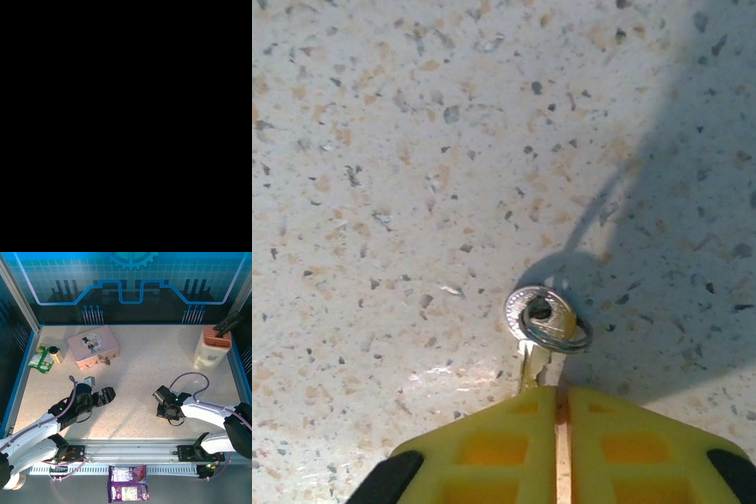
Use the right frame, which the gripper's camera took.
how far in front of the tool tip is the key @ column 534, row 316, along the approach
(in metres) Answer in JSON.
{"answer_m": 0.006}
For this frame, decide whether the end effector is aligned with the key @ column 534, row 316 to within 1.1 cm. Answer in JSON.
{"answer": false}
